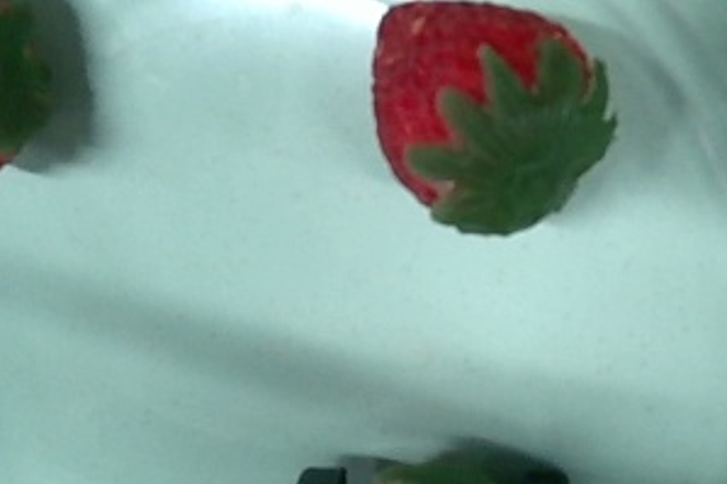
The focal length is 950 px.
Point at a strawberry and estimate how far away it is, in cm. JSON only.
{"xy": [492, 98], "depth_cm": 11.5}
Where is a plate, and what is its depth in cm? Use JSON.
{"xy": [59, 375], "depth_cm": 16.9}
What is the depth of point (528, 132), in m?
0.12
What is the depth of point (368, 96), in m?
0.15
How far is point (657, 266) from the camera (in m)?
0.14
